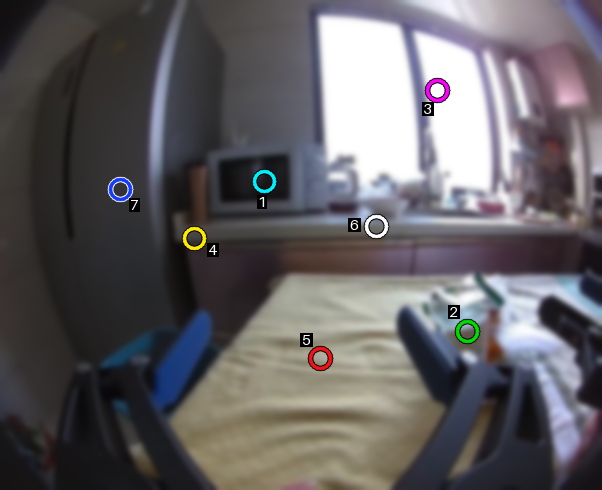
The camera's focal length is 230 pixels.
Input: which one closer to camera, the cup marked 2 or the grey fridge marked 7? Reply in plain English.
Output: That would be the cup.
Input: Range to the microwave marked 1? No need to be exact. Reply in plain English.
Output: Roughly 800 millimeters from the viewpoint.
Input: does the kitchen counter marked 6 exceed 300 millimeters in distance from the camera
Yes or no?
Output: Yes
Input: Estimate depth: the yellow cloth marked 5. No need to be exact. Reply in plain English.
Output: The yellow cloth marked 5 sits about 250 millimeters away.
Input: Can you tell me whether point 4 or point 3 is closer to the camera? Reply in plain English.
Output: It looks like point 4 is nearer.
